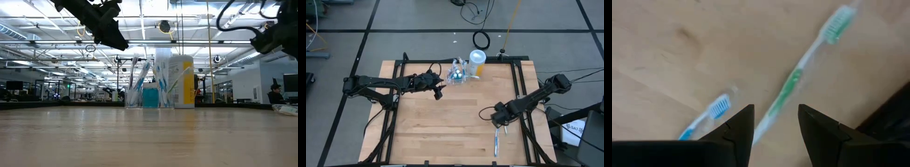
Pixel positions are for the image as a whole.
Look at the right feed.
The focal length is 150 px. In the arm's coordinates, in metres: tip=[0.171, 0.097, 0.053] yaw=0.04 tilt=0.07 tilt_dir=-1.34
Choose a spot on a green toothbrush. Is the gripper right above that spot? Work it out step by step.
Green toothbrush: pixel (788, 87)
Spot straight below the gripper: (770, 77)
Offset right in the image ≈ 0.021 m
Offset up in the image ≈ -0.012 m
Image right, in the arm's axes = (cos(yaw), sin(yaw)) = (cos(0.04), sin(0.04)) = (0.999, 0.040)
Image up, in the arm's axes = (-sin(yaw), cos(yaw)) = (-0.040, 0.999)
Move = offset right × image right + offset up × image up = 0.021 × (0.999, 0.040) + (-0.012) × (-0.040, 0.999) = (0.021, -0.011) m
New position = tip + move = (0.171, 0.097) + (0.021, -0.011) = (0.192, 0.086) m
Distance to move = √(0.021² + (-0.011)²) = 0.024 m
Lined up (within 0.02 m)? 0.024 ≥ 0.02, so no
